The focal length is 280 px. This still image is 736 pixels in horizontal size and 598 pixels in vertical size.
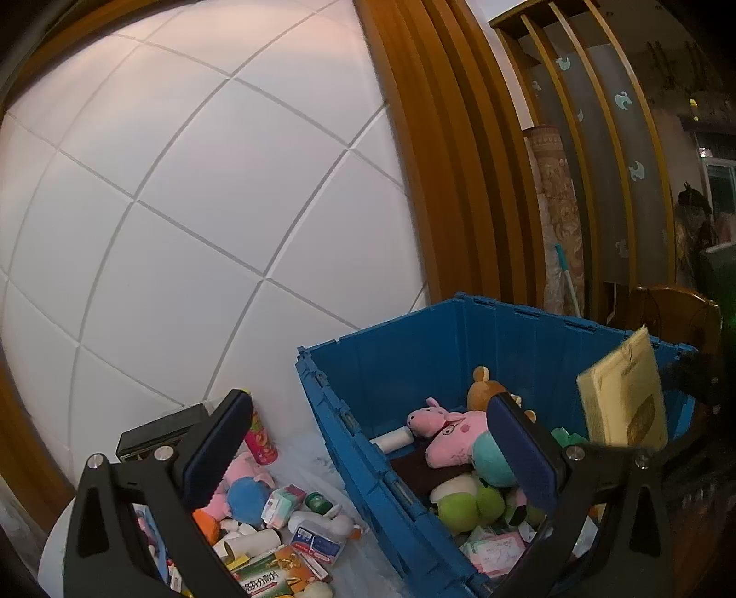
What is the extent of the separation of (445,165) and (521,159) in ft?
1.116

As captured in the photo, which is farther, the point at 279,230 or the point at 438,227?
the point at 438,227

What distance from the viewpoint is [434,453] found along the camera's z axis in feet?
1.335

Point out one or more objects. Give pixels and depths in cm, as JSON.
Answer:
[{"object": "pink pig", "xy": [455, 436], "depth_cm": 40.4}, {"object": "blue crate", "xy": [404, 367], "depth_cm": 63.8}]

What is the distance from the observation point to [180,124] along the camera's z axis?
49.5 centimetres

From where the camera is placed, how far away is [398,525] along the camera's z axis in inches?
6.67

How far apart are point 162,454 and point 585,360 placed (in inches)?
20.39

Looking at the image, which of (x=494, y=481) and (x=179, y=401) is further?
(x=179, y=401)

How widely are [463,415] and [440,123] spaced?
2.458 feet

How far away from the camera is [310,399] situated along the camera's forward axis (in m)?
0.388

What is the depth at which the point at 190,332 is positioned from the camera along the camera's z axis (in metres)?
0.615

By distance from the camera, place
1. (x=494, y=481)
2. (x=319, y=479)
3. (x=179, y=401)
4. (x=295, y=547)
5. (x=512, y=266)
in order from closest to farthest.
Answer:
(x=494, y=481)
(x=295, y=547)
(x=319, y=479)
(x=179, y=401)
(x=512, y=266)

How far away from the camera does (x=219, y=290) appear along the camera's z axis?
63.2 cm

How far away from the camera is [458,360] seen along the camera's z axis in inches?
27.38

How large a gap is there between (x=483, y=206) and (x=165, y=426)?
3.393 feet

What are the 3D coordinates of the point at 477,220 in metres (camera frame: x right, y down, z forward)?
(0.310, -0.256, 0.721)

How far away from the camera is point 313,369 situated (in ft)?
1.401

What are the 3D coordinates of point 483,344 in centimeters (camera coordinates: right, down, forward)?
(26.5, 7.5, 60.4)
